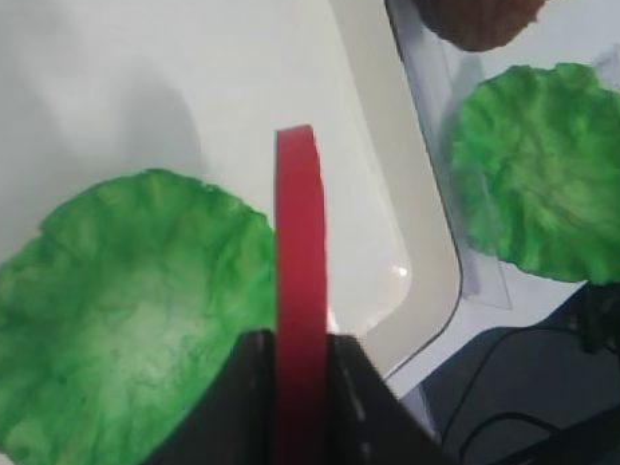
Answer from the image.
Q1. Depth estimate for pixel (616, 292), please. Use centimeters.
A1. 45.7 centimeters.

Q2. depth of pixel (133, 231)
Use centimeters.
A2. 22.0 centimeters.

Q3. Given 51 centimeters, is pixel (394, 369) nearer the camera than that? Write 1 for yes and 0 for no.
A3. 1

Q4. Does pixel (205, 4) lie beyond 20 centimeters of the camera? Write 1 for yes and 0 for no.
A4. 1

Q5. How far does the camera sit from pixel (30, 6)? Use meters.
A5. 0.213 meters.

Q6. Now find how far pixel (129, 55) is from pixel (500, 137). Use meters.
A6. 0.180 meters.

